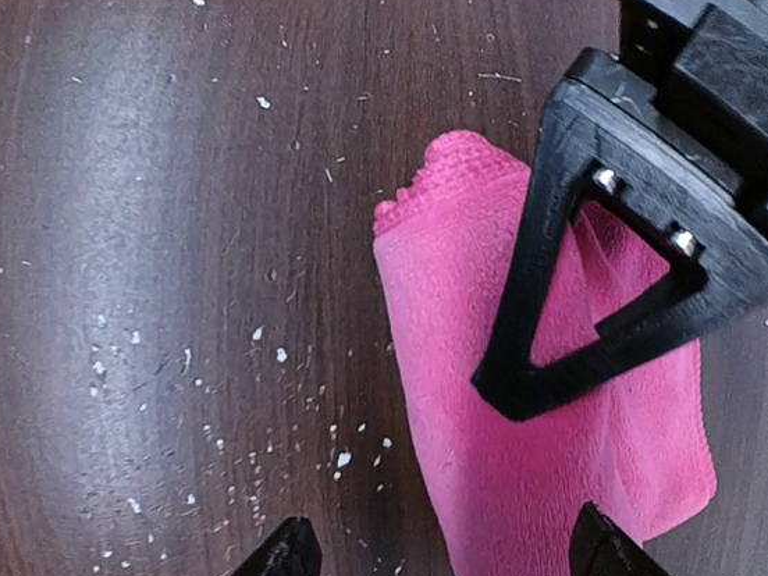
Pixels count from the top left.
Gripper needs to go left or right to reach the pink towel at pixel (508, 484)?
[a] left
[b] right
b
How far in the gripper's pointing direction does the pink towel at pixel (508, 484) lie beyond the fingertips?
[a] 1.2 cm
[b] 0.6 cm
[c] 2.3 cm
c
